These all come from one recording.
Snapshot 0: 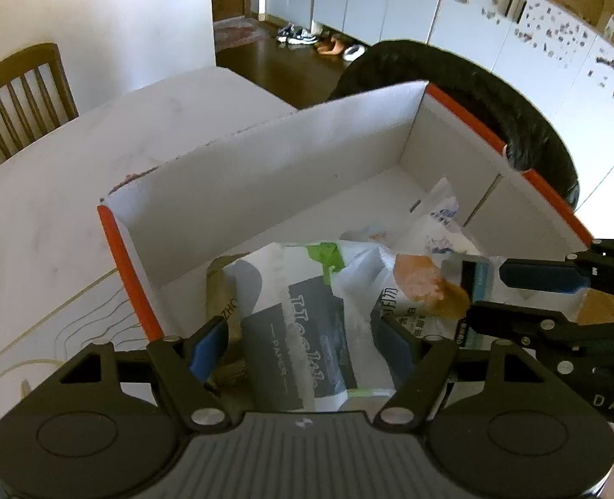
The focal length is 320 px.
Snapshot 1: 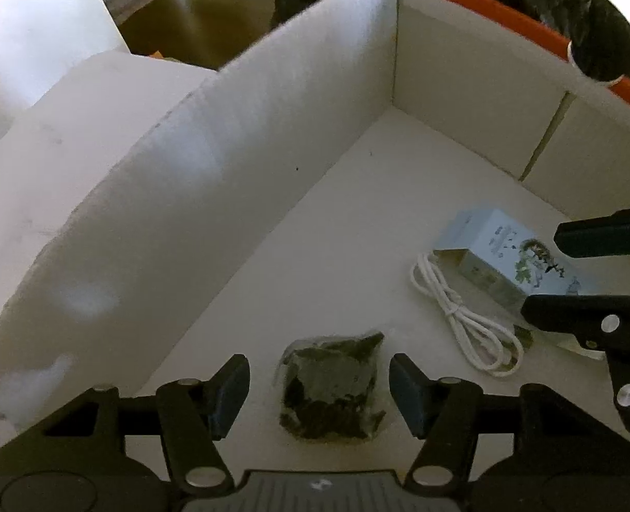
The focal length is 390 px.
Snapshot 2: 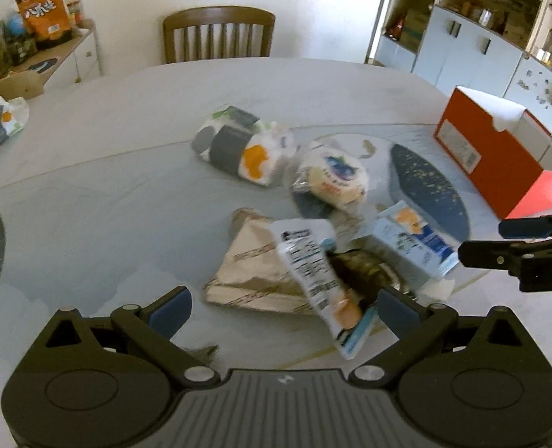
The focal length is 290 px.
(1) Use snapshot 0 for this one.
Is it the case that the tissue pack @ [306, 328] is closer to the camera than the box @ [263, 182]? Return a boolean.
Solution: true
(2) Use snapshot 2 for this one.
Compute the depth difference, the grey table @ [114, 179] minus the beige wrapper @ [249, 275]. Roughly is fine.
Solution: around 9 cm
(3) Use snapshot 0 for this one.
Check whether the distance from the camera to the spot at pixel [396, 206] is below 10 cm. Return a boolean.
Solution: false
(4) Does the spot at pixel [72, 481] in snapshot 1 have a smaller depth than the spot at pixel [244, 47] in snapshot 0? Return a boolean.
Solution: true
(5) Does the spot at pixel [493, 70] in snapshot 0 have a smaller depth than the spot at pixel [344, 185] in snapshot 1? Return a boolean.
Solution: false
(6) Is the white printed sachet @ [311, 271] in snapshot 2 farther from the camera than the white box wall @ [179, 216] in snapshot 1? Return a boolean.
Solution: true
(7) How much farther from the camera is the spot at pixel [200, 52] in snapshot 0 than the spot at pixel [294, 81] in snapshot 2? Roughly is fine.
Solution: 46 cm
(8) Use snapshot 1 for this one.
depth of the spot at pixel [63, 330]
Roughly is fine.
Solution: around 11 cm
